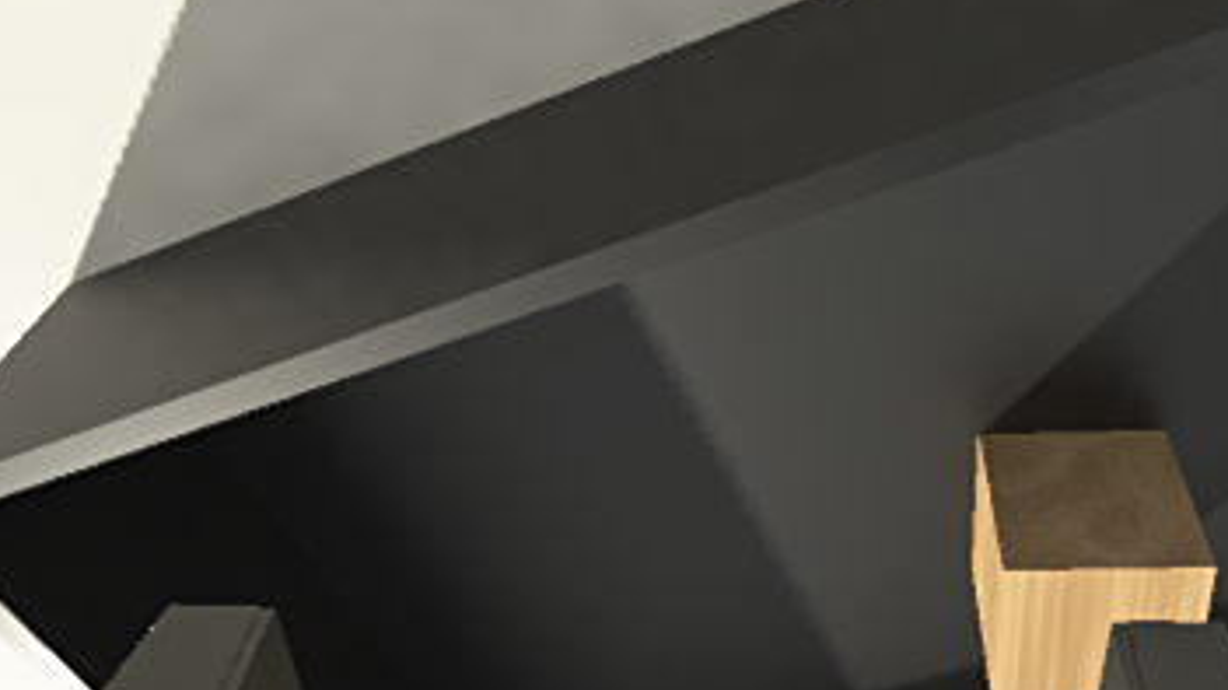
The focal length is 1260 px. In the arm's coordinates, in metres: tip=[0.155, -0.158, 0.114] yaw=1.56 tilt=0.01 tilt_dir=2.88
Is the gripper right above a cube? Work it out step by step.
Cube: pixel (1079, 555)
Where the gripper would land: (739, 192)
Error right in the image: about 0.050 m
Error up in the image: about -0.045 m
Image right, in the arm's axes = (cos(yaw), sin(yaw)) = (cos(1.56), sin(1.56)) = (0.011, 1.000)
Image up, in the arm's axes = (-sin(yaw), cos(yaw)) = (-1.000, 0.011)
Move = error right * image right + error up * image up = 0.050 * (0.011, 1.000) + (-0.045) * (-1.000, 0.011) = (0.046, 0.050) m
New position = tip + move = (0.155, -0.158) + (0.046, 0.050) = (0.201, -0.108) m
Length of the move = sqrt(0.046^2 + 0.050^2) = 0.068 m
Lined up (within 0.02 m)? 0.068 >= 0.02, so no
